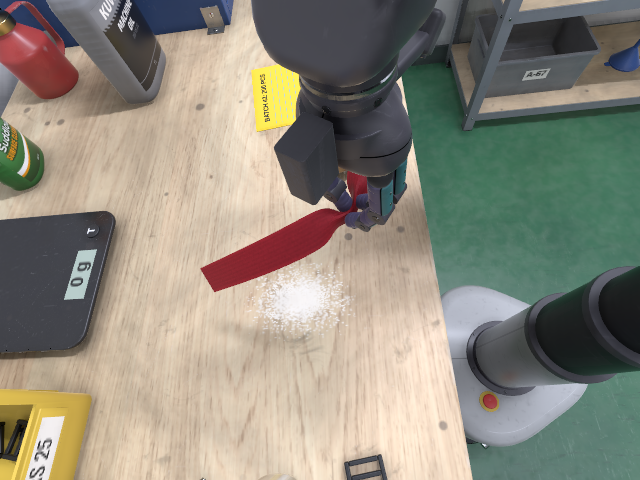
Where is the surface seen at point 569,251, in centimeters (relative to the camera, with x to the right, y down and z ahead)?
(91.6, 4.2, 125.6)

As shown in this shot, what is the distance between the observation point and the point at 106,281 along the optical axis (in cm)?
41.1

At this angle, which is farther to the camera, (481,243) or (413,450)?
(481,243)

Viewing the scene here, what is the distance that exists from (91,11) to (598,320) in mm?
742

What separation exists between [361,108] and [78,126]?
577mm

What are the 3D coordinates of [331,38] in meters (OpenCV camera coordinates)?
(0.003, -0.057, 0.097)

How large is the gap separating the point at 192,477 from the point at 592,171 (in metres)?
1.689

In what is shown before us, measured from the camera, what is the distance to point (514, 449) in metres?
1.029

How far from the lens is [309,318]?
1.190ft

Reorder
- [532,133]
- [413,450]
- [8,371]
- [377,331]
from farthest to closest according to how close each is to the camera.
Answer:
[532,133], [8,371], [377,331], [413,450]

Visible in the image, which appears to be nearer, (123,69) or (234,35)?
(123,69)

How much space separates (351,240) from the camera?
395mm

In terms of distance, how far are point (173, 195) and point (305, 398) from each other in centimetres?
30.4

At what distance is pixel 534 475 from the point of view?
998mm

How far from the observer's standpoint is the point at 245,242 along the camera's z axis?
0.410m

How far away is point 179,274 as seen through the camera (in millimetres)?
403

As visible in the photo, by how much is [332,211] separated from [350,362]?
7.11 inches

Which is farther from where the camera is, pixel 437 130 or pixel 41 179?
pixel 437 130

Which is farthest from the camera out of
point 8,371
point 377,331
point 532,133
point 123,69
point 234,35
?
point 532,133

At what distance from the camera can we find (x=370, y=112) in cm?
13.2

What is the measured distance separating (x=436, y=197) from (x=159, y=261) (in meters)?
1.225

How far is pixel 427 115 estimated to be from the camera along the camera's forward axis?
159.9 centimetres

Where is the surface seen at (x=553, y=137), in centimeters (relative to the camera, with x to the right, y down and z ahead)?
(100.1, -43.9, 146.7)
